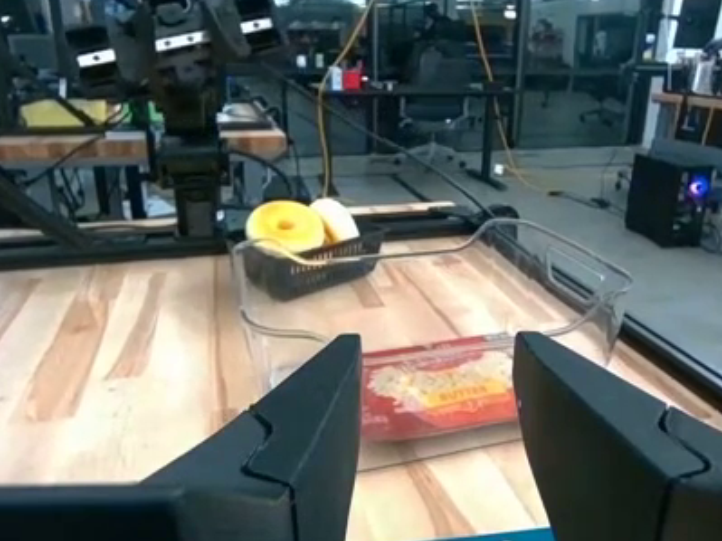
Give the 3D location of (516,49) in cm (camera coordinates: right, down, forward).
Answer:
(125.2, -177.7, 466.2)

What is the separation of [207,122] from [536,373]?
0.645 m

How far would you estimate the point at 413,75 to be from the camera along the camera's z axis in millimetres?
4467

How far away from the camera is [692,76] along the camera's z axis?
3.371 metres

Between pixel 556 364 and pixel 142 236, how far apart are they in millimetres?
741

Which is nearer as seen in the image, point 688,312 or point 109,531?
point 109,531

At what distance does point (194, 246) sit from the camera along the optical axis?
740mm

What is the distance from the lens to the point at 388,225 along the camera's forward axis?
810 mm

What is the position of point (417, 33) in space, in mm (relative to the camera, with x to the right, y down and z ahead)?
(427, -1798, 4440)

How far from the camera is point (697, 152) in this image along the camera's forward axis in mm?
3287

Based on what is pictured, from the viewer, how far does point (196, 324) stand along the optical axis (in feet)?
1.861

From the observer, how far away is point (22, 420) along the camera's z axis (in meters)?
0.422

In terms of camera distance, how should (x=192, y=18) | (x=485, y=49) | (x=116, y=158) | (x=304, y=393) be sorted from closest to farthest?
(x=304, y=393) < (x=192, y=18) < (x=116, y=158) < (x=485, y=49)

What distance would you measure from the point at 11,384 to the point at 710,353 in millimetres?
2291

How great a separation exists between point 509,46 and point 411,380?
4.766m

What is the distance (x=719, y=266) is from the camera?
9.751 feet

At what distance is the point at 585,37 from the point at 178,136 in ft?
16.475

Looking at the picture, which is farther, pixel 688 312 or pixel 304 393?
pixel 688 312

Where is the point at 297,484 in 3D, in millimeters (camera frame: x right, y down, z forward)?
(-7, 22, 63)

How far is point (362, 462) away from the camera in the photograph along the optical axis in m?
0.370

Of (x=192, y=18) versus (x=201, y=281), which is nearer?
(x=192, y=18)

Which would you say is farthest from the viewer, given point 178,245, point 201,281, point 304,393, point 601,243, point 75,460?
point 601,243

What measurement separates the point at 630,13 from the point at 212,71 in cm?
533.5
